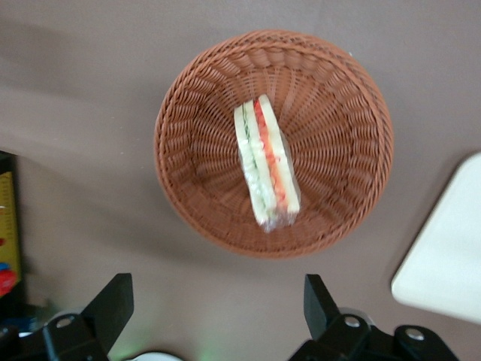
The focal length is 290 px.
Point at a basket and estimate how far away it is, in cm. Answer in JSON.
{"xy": [192, 150], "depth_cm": 41.5}
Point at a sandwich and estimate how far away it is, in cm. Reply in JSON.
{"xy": [264, 169], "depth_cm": 31.6}
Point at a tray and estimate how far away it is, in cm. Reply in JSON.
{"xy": [445, 256], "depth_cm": 44.8}
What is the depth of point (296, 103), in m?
0.365
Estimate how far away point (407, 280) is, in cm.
47.2
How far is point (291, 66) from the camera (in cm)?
35.0
